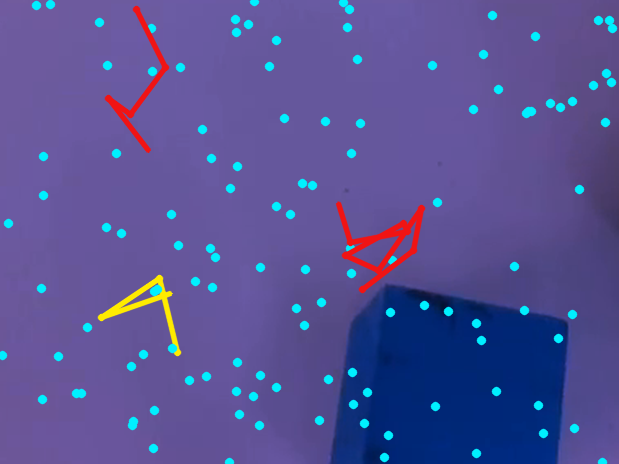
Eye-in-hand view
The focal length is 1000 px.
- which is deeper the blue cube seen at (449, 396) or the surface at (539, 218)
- I'd go with the surface at (539, 218).
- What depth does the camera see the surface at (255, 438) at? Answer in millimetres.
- Looks like 292mm.
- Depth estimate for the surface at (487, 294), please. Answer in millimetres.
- Around 316mm.
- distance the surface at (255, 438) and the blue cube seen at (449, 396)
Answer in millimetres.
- Roughly 67mm in a straight line.
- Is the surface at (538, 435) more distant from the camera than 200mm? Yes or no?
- Yes
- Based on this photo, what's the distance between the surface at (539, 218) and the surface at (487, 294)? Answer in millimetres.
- Straight line: 32mm.
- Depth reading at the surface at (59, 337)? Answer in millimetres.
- It's about 294mm away.
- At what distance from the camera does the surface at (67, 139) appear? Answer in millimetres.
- It's about 315mm away.
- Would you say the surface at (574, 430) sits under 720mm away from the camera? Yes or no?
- Yes
